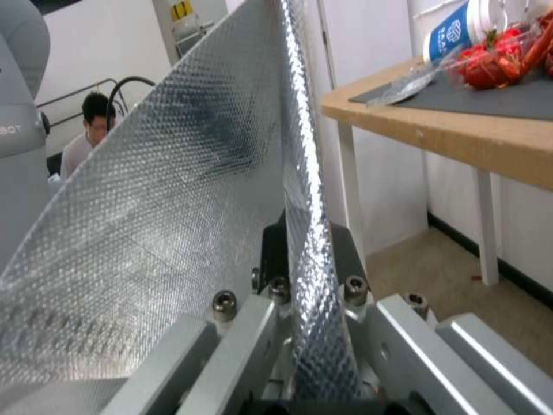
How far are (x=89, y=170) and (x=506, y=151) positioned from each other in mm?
258

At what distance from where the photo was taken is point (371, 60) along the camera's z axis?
128.9cm

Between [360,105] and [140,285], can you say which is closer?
[140,285]

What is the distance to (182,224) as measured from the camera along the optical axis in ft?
0.539

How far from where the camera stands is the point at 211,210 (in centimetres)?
17.0

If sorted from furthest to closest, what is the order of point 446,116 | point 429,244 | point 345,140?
point 429,244
point 345,140
point 446,116

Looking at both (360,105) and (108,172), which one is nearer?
(108,172)

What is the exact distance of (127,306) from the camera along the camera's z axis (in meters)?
0.155

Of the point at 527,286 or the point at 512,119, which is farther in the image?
the point at 527,286

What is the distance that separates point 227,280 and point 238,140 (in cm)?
6.5

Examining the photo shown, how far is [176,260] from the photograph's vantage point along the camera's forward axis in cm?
16.5

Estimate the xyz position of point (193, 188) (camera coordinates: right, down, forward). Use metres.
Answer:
(-0.050, -0.009, 0.164)

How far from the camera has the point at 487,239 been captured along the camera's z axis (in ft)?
3.455

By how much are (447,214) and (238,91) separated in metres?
1.497

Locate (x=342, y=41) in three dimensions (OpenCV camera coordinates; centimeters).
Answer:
(29.1, -56.9, 125.6)

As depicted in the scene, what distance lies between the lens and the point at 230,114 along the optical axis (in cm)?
15.9

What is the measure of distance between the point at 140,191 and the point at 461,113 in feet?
0.960

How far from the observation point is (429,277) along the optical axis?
1.235 metres

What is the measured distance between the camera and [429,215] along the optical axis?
152.9cm

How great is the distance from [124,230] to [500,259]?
1365 millimetres

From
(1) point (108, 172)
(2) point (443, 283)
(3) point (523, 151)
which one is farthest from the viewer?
(2) point (443, 283)

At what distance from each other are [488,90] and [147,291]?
0.365 meters

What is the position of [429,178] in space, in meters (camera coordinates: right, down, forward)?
(0.795, -0.119, 1.456)
